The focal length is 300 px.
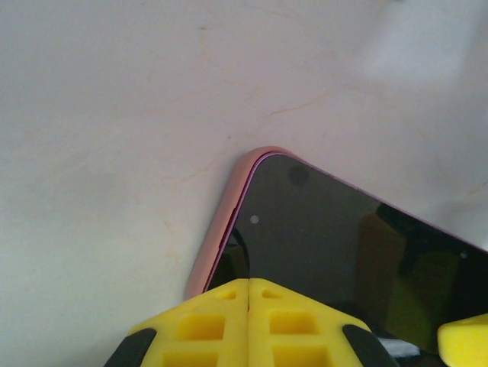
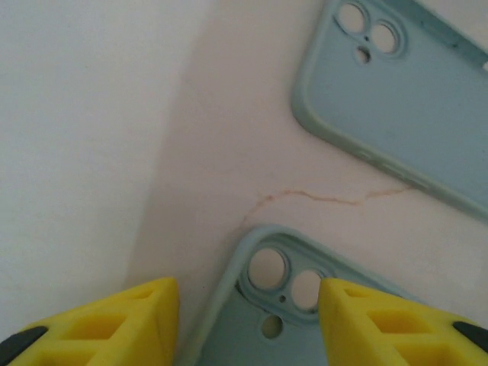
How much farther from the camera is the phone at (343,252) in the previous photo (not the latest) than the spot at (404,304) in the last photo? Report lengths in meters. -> 0.062
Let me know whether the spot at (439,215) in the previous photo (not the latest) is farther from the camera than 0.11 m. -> yep
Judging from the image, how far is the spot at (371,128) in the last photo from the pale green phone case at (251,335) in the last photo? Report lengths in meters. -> 0.092
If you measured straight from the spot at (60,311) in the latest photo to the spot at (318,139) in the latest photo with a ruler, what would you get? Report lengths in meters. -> 0.104
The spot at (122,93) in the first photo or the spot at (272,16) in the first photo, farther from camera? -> spot at (272,16) in the first photo
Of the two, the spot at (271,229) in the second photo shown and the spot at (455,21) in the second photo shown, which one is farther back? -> spot at (455,21) in the second photo shown
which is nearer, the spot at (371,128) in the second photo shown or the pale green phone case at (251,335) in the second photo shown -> pale green phone case at (251,335) in the second photo shown
